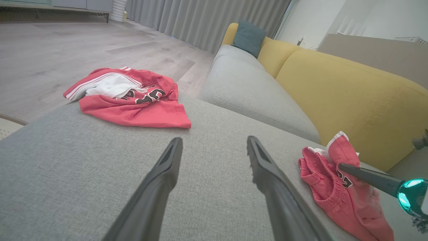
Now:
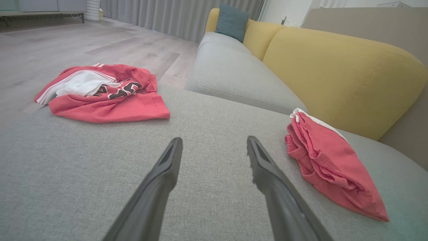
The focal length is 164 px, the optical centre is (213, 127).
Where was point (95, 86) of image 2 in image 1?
[124, 90]
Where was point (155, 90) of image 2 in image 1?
[176, 99]
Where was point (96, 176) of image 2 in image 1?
[121, 178]
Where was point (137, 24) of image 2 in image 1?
[157, 29]
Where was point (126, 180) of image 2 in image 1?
hidden
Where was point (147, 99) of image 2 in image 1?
[170, 107]
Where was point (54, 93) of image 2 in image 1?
[84, 91]
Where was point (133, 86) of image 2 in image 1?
[158, 93]
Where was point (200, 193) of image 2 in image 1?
[216, 207]
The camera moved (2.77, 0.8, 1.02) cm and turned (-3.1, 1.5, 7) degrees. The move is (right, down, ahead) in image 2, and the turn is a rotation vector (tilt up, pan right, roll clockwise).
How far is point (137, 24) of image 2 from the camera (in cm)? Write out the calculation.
In image 1: (157, 29)
Lens distortion: small
Corrected for the turn = (157, 29) rotated by (3.1, -1.5, -7) degrees = (138, 24)
Parallax in x = 138 - 137 = 1 px, too small to triangulate
Estimated depth ≈ 321.9 cm
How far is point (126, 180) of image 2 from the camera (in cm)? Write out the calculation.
In image 1: hidden, so can't triangulate
Estimated depth ≈ 19.6 cm
